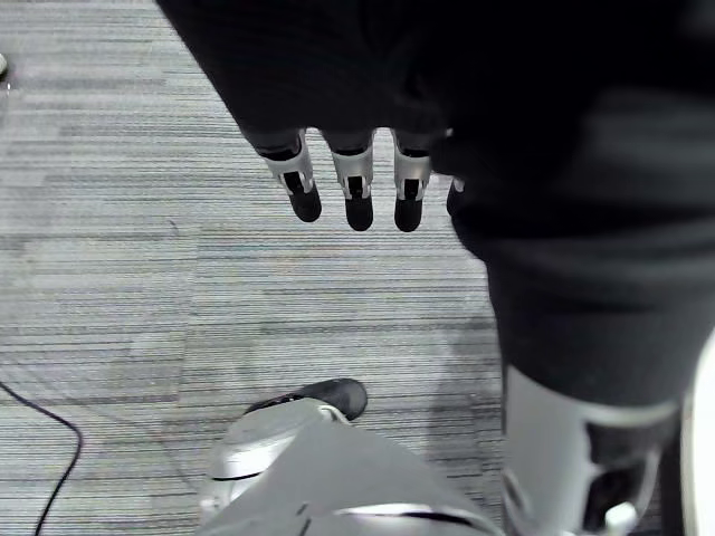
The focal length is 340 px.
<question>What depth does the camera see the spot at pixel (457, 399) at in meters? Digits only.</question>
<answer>0.536</answer>
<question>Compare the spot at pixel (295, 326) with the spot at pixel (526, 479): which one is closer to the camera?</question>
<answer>spot at pixel (526, 479)</answer>
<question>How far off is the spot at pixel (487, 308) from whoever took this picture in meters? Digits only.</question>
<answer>0.586</answer>
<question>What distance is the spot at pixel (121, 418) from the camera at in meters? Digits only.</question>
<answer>0.499</answer>
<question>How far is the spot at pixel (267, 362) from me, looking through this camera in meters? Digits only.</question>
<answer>0.532</answer>
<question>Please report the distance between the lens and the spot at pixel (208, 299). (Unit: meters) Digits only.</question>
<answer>0.553</answer>
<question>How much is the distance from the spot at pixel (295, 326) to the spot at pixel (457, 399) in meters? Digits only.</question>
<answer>0.284</answer>
